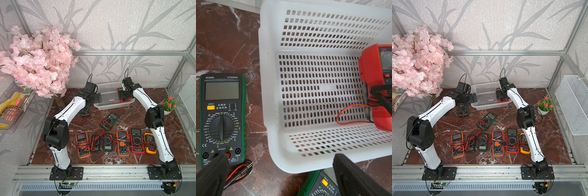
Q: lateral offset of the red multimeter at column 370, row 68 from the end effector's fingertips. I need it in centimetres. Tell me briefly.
About 20.8 centimeters right.
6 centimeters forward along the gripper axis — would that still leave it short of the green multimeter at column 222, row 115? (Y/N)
Y
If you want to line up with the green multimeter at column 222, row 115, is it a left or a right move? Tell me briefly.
Going by the photo, left.
